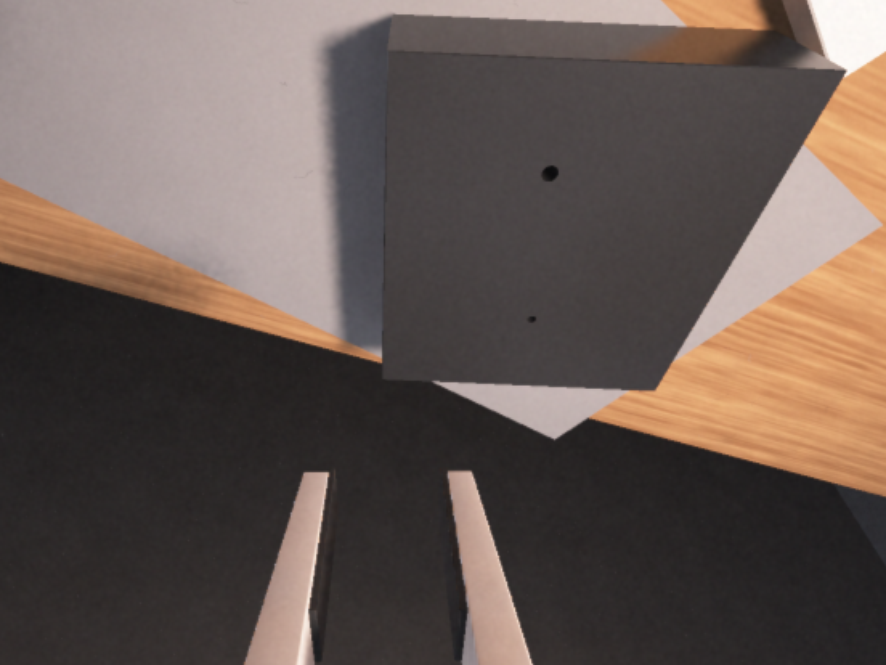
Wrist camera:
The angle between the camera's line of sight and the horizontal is 47°.
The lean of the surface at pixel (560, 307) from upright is 90°.
